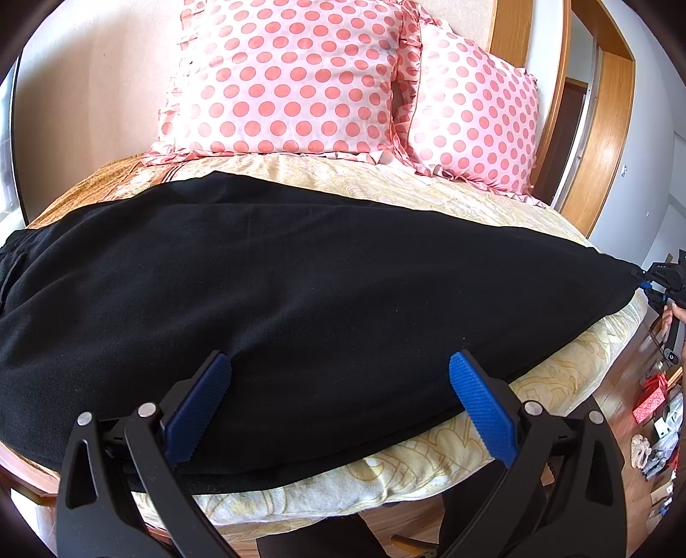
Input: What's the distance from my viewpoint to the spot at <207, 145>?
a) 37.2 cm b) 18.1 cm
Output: a
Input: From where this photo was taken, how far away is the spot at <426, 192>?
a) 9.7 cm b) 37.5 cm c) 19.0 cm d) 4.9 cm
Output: b
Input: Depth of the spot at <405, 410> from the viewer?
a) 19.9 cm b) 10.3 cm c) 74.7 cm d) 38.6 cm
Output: b
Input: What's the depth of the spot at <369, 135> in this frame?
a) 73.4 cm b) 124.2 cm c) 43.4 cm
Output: c
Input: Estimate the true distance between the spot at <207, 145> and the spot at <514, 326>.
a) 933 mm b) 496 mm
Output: b
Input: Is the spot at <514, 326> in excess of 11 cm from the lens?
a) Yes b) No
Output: a
